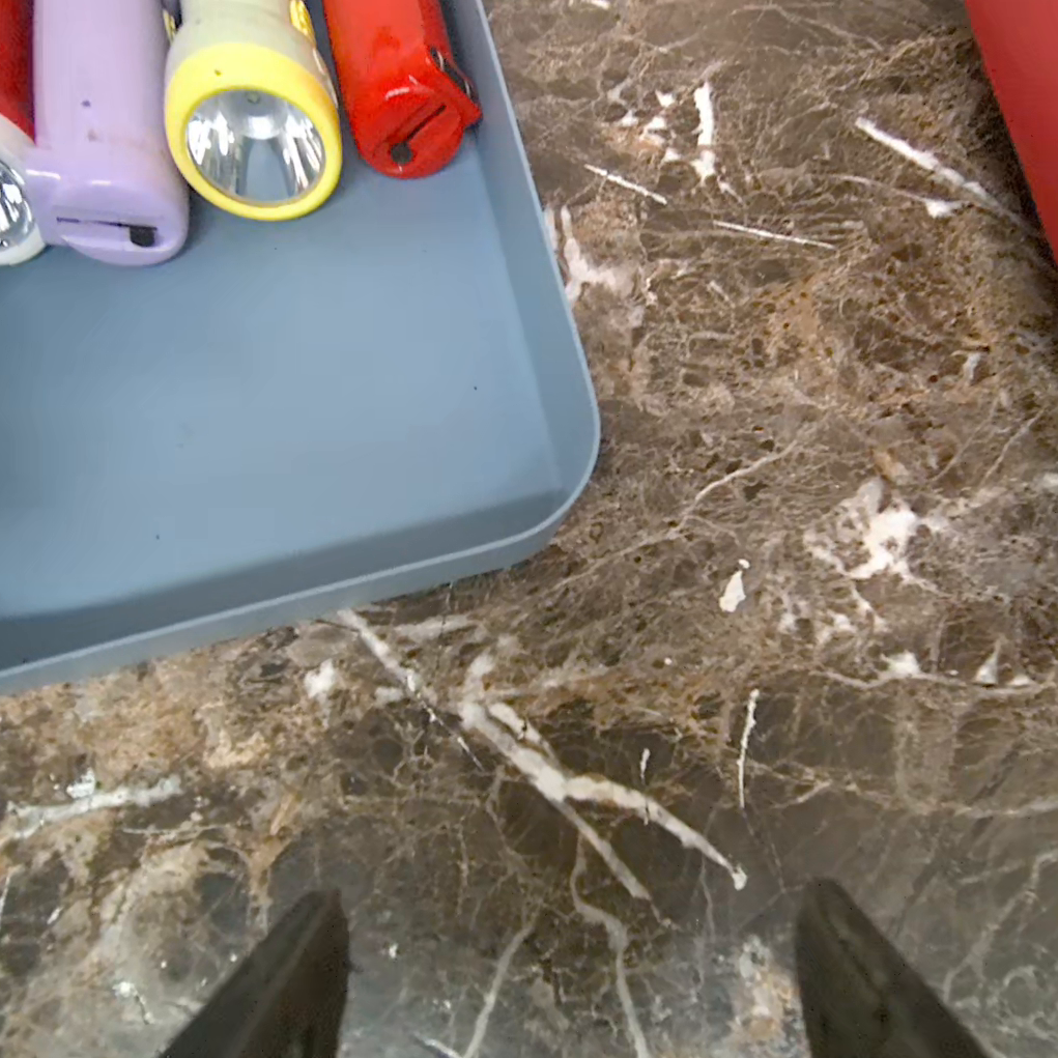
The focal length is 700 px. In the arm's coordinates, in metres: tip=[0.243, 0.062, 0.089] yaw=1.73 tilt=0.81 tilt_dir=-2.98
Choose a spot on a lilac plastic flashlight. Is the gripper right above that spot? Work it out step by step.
Lilac plastic flashlight: pixel (107, 189)
Where the gripper would land: (574, 871)
Offset right in the image ≈ -0.124 m
Offset up in the image ≈ 0.156 m
Image right, in the arm's axes = (cos(yaw), sin(yaw)) = (cos(1.73), sin(1.73)) = (-0.159, 0.987)
Image up, in the arm's axes = (-sin(yaw), cos(yaw)) = (-0.987, -0.159)
Move = offset right × image right + offset up × image up = -0.124 × (-0.159, 0.987) + 0.156 × (-0.987, -0.159) = (-0.134, -0.147) m
Goal = tip + move = (0.243, 0.062) + (-0.134, -0.147) = (0.109, -0.085) m
Length of the move = √((-0.134)² + (-0.147)²) = 0.199 m
Lined up (within 0.02 m)? 0.199 ≥ 0.02, so no
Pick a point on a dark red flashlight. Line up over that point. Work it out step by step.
Dark red flashlight: pixel (410, 94)
Where the gripper would land: (574, 871)
Offset right in the image ≈ -0.048 m
Offset up in the image ≈ 0.192 m
Image right, in the arm's axes = (cos(yaw), sin(yaw)) = (cos(1.73), sin(1.73)) = (-0.159, 0.987)
Image up, in the arm's axes = (-sin(yaw), cos(yaw)) = (-0.987, -0.159)
Move = offset right × image right + offset up × image up = -0.048 × (-0.159, 0.987) + 0.192 × (-0.987, -0.159) = (-0.182, -0.078) m
Goal = tip + move = (0.243, 0.062) + (-0.182, -0.078) = (0.061, -0.016) m
Length of the move = √((-0.182)² + (-0.078)²) = 0.198 m
Already lined up (within 0.02 m)? 0.198 ≥ 0.02, so no
